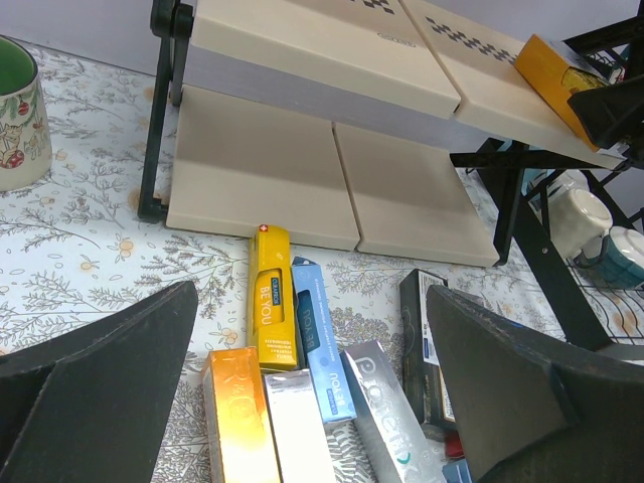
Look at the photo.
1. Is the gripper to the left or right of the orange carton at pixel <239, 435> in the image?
right
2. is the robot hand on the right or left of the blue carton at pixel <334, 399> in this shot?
left
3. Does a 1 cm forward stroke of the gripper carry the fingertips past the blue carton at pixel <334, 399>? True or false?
false
